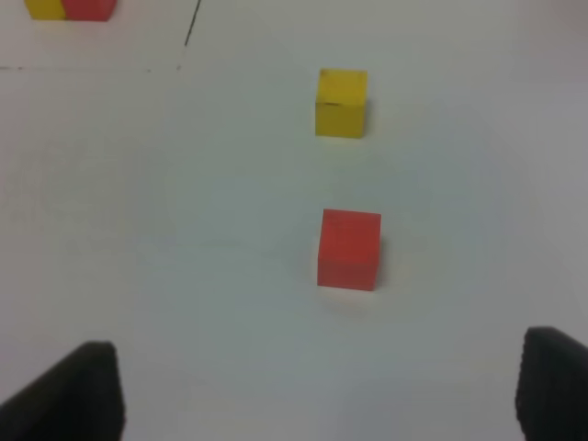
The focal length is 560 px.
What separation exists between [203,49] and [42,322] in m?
0.31

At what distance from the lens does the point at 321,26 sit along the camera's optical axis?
1.893ft

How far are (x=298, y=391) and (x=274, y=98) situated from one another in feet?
0.90

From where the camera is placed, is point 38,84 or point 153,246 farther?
point 38,84

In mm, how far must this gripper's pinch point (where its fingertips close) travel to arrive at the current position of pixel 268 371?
251

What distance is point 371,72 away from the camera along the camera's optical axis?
53.4 centimetres

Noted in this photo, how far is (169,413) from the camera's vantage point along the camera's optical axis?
34.7 cm

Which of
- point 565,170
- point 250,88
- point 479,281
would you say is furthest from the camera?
point 250,88

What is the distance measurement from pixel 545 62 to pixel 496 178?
6.37 inches

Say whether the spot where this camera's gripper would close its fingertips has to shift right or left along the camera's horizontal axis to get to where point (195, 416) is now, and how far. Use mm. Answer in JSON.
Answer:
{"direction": "left", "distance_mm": 64}

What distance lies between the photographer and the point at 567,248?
413mm

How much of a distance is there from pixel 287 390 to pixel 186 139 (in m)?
0.24

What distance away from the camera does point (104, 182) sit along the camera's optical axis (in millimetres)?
458

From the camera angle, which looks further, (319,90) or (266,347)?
(319,90)

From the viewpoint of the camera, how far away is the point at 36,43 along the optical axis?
0.57 meters

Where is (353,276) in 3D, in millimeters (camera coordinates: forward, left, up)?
(380, -39, -37)

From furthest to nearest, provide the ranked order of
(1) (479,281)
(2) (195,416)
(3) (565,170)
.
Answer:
(3) (565,170) > (1) (479,281) > (2) (195,416)

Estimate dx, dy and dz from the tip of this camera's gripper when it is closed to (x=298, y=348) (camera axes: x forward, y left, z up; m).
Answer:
(0.250, 0.001, -0.054)

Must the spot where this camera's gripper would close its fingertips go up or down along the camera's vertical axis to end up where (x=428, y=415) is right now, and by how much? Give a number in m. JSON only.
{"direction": "down", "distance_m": 0.089}

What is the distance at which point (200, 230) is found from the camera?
1.404 feet

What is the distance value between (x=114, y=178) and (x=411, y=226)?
0.24m

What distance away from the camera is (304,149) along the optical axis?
0.48m

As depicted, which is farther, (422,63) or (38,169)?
(422,63)

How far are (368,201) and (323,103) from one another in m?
0.09

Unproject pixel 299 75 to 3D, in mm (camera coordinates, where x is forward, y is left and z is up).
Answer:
(533, -3, 138)

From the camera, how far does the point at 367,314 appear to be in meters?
0.38

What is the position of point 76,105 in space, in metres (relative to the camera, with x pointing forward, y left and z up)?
(0.513, 0.199, 0.105)
